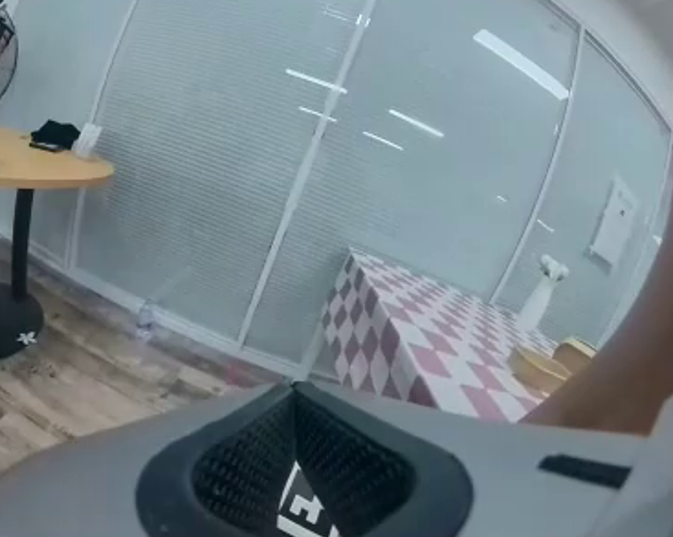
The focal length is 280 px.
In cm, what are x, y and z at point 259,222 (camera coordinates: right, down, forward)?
(-32.7, -19.6, 113.4)

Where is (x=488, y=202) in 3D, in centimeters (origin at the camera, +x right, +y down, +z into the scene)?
(70.0, -28.7, 119.3)

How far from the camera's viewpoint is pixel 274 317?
1.277 meters

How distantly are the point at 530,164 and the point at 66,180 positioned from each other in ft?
5.819

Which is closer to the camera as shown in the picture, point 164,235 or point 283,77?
point 283,77

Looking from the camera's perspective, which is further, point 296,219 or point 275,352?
point 275,352

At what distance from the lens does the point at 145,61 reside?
851 millimetres

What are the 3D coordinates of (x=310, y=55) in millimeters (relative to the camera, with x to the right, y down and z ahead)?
(-76, -868, 940)

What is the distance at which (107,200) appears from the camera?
1.027 meters

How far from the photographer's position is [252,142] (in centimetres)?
102.7

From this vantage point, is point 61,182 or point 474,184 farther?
point 474,184

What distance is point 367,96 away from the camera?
3.332 feet

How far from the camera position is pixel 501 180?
1.167m

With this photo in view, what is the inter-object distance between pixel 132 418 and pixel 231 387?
449mm

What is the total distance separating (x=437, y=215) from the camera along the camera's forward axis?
3.908ft

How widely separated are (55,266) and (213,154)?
3.863 ft

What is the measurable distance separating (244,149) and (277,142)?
0.469 feet

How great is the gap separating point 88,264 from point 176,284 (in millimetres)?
552

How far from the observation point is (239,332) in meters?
1.288

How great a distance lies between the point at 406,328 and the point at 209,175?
987 millimetres

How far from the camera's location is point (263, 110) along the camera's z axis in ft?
3.256
